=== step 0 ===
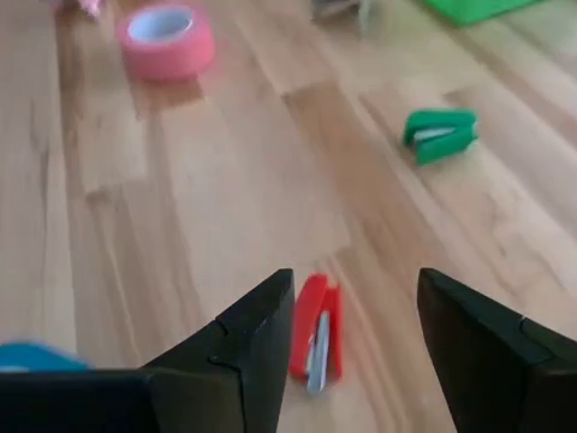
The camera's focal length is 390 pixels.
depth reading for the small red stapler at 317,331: 6.2 in.
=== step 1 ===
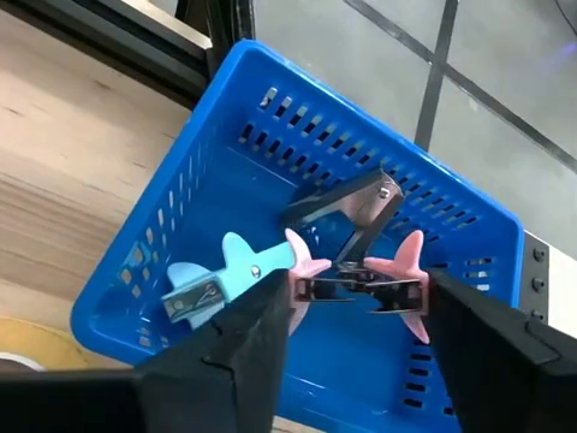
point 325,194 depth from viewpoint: 6.9 in.
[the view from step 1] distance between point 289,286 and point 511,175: 75.9 in.
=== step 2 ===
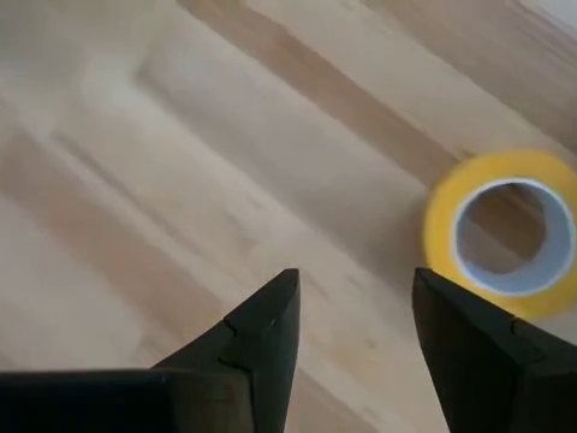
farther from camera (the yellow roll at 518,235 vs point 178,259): Point 178,259.
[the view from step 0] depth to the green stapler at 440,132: 7.9 in.
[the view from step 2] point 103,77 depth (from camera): 7.7 in.
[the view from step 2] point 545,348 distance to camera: 2.3 in.
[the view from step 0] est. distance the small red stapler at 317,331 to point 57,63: 10.8 in.
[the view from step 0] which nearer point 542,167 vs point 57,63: Point 542,167.
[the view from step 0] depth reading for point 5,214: 8.6 in.
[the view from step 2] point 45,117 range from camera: 8.1 in.
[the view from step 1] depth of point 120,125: 7.1 in.
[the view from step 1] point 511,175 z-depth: 67.4 in.
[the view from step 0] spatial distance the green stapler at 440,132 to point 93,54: 10.0 in.
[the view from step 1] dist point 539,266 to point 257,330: 8.8 in.
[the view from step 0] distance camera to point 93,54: 11.7 in.
